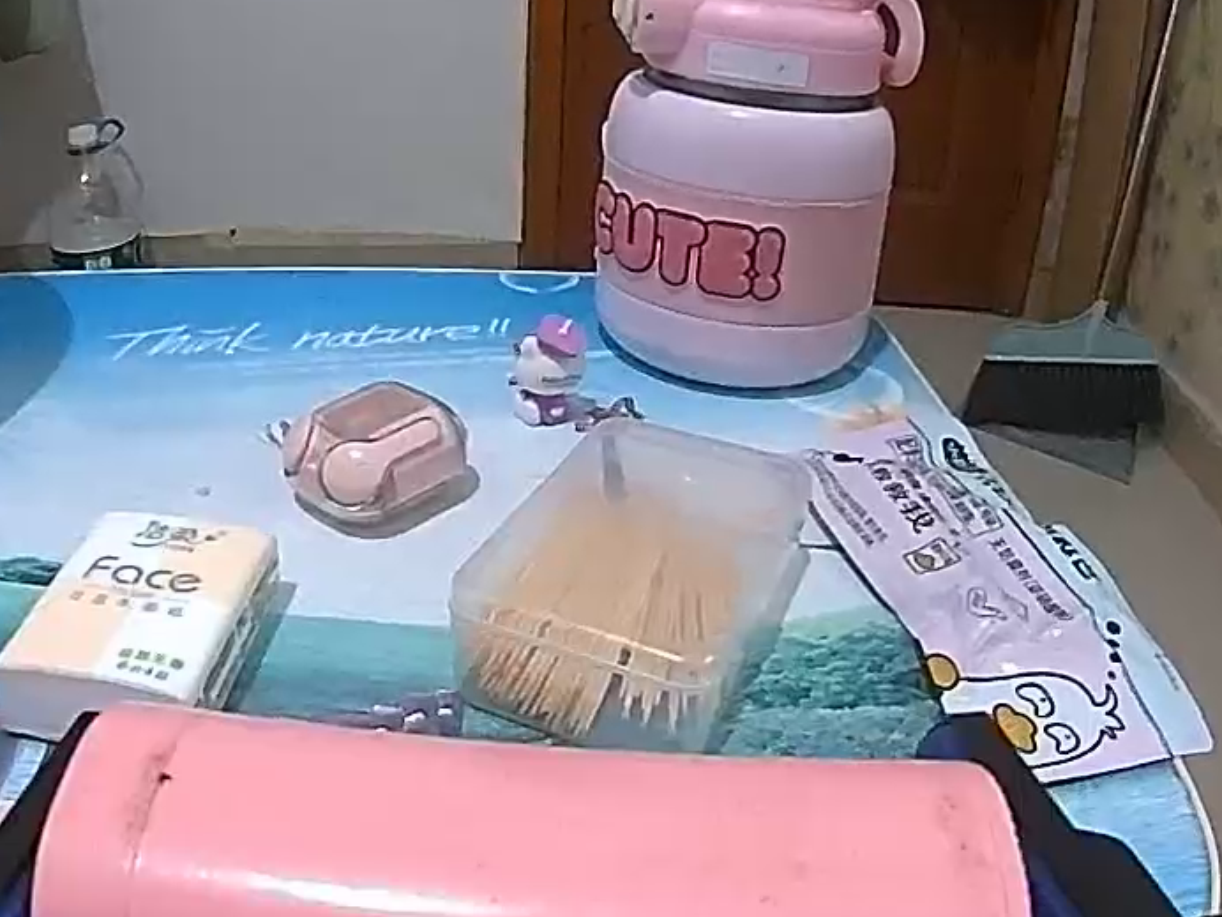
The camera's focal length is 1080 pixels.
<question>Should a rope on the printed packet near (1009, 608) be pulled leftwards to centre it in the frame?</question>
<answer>yes</answer>
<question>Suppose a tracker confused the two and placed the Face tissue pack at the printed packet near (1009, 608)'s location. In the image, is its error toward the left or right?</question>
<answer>right</answer>
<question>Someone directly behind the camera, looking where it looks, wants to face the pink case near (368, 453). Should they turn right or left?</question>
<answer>left</answer>
